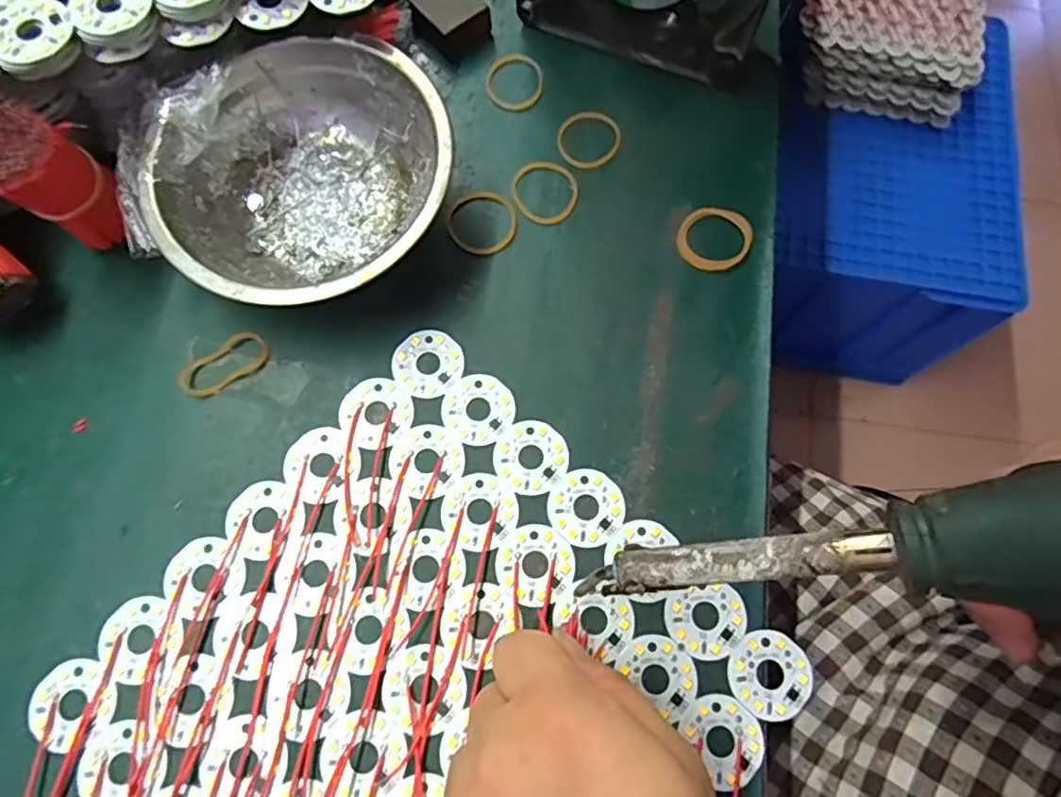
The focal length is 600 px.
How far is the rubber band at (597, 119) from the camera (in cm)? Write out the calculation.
Edges: (556, 140), (622, 140)
True size: about 3.2 cm
Apparent size = 622 - 556 = 66 px
Depth = focal length * true size / apparent size = 600 * 3.2 / 66 = 29.1 cm
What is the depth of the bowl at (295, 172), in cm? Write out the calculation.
Edges: (137, 176), (451, 176)
True size: about 13.8 cm
Apparent size = 451 - 137 = 314 px
Depth = focal length * true size / apparent size = 600 * 13.8 / 314 = 26.4 cm
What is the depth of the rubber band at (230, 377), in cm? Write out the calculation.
Edges: (185, 393), (266, 341)
True size: about 4.2 cm
Apparent size = sqrt((266 - 185)^2 + (393 - 341)^2) = 96 px
Depth = focal length * true size / apparent size = 600 * 4.2 / 96 = 26.2 cm
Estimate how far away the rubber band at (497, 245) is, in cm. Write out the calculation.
Edges: (444, 223), (518, 223)
True size: about 3.5 cm
Apparent size = 518 - 444 = 74 px
Depth = focal length * true size / apparent size = 600 * 3.5 / 74 = 28.4 cm
